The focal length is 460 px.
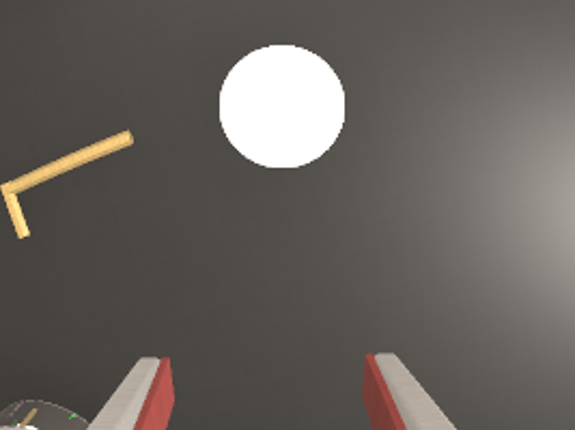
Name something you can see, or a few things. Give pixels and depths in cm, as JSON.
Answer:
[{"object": "cap", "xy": [281, 106], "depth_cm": 16.2}, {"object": "hex key", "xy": [54, 170], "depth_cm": 18.6}]

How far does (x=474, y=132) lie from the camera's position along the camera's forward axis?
193mm

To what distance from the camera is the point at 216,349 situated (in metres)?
0.21

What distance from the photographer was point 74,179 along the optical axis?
0.19 meters

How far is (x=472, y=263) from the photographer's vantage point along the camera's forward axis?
20.4 cm

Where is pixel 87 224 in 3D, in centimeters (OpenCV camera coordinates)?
(-9.2, 0.3, 19.7)

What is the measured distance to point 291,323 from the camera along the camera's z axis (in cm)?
20.7

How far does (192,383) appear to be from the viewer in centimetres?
21.2

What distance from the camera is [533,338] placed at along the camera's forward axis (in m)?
0.21

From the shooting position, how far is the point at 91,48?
7.20 inches
